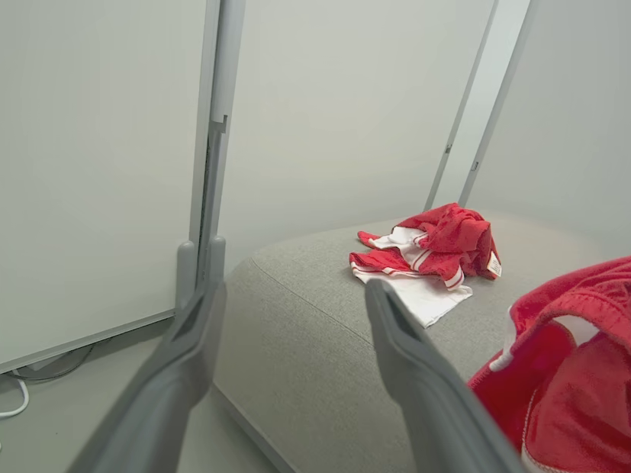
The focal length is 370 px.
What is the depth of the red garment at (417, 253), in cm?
48.9
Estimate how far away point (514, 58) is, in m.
1.284
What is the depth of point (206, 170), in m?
0.757
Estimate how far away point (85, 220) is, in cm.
61.4
